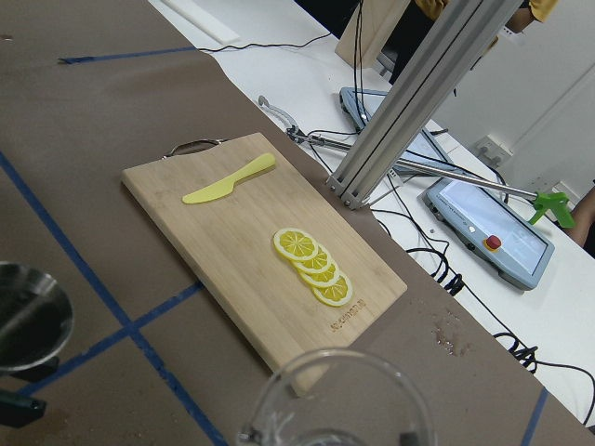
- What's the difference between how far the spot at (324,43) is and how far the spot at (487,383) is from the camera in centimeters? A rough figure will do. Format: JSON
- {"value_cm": 74}
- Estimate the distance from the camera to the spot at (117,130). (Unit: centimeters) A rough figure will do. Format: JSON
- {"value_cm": 58}
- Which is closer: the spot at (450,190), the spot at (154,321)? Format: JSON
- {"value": "spot at (154,321)"}
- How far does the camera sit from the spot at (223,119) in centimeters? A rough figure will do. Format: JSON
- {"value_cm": 69}
